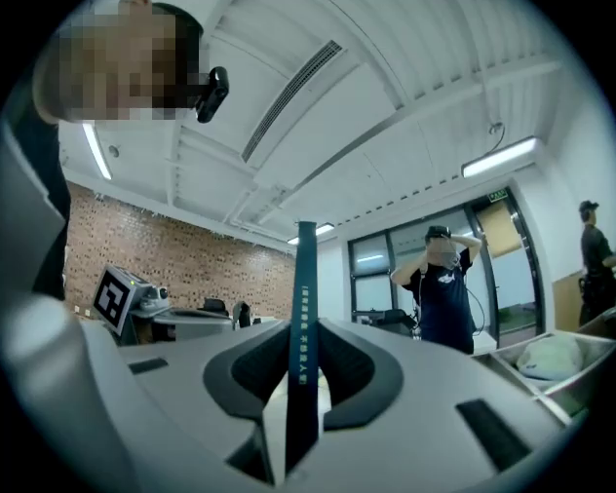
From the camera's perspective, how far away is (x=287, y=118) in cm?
109.2

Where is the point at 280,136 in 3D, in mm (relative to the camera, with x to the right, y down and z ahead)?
(-279, -1107, 1270)

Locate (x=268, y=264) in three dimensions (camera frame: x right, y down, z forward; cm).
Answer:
(-100.1, 45.9, 364.9)

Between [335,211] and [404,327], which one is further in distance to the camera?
[335,211]

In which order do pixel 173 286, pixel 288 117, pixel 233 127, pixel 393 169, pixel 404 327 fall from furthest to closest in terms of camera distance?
pixel 173 286
pixel 393 169
pixel 404 327
pixel 233 127
pixel 288 117

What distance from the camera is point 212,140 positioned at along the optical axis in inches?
58.84

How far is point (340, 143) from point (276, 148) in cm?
65.8

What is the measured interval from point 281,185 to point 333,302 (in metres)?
2.583

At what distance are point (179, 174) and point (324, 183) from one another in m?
2.459

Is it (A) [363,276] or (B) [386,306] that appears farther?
(A) [363,276]

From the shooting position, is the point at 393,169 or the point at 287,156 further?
the point at 393,169

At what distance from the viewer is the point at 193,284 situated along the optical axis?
2452mm

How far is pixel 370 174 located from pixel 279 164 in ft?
4.648

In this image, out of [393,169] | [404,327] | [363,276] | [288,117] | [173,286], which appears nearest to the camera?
[288,117]

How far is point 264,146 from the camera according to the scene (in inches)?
53.41

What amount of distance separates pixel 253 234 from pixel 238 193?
1.218 metres

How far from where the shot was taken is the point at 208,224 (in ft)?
9.214

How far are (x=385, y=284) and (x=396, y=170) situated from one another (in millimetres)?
2144

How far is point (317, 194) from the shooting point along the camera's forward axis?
98.21 inches

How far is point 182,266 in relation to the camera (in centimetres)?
238.3

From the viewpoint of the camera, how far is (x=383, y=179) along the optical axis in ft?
6.951

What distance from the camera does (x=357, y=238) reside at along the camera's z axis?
353.5 cm

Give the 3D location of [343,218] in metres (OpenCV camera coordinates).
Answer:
(0.796, -0.622, 3.210)
